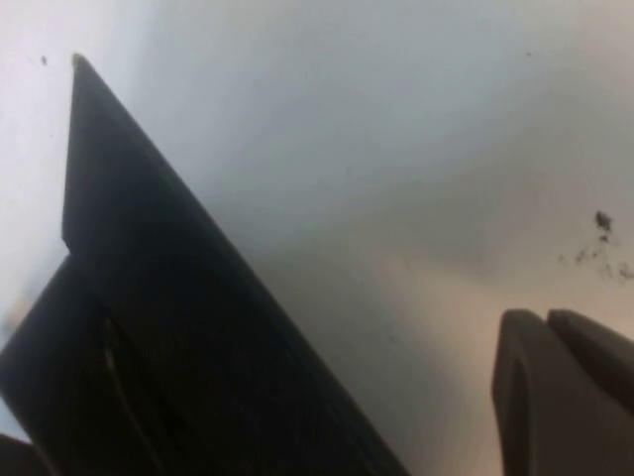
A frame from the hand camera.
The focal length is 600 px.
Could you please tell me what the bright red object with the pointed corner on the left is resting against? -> The object with the pointed corner on the left is actually black or very dark, not bright red.
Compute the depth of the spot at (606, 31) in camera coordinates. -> 14 cm.
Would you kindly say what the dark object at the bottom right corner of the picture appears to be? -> It appears to be the dark, rounded tip of the gripper, with a narrow groove in it.
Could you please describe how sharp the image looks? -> The image looks rather soft and slightly blurry.
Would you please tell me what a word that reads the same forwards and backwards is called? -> A word that reads the same in both directions is called a palindrome.
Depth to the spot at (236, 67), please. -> 19 cm.
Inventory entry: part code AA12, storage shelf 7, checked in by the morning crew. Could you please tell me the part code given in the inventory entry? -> Part code AA12
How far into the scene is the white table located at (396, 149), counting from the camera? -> 17 cm.
